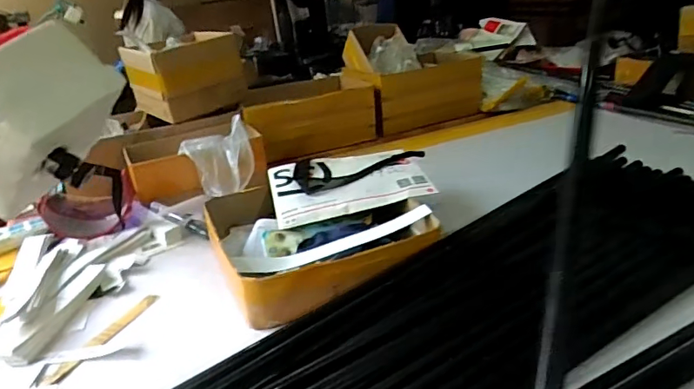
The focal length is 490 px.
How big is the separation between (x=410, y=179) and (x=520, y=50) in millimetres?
1540

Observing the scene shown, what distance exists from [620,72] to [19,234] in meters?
1.853

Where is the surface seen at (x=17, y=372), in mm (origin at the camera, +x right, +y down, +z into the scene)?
(-468, 253, 693)

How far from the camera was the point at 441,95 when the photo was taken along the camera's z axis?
5.117ft

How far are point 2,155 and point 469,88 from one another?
4.884 feet

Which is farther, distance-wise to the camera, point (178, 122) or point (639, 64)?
point (639, 64)

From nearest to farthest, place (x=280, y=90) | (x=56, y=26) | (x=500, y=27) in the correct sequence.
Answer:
1. (x=56, y=26)
2. (x=280, y=90)
3. (x=500, y=27)

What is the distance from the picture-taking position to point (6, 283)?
88.6 centimetres

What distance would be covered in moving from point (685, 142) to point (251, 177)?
104.9 cm

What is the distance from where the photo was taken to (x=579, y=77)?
1.866 m

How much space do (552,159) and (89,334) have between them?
1.139m

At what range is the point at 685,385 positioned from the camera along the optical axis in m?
0.588

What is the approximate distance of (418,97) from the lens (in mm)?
1546

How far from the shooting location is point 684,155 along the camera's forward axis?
1103 millimetres

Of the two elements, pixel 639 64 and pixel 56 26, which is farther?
pixel 639 64

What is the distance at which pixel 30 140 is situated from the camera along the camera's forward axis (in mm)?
225

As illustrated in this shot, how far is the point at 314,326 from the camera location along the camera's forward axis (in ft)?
2.162

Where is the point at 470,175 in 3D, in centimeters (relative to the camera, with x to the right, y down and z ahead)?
(33.1, -5.0, 131.3)

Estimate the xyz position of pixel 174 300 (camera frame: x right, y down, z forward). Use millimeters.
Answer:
(-298, 184, 841)

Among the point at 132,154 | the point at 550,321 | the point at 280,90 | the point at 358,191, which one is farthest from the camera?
the point at 280,90

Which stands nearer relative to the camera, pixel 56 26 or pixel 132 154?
pixel 56 26

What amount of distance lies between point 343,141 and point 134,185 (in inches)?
25.01

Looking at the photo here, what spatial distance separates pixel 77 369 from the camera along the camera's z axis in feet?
2.289
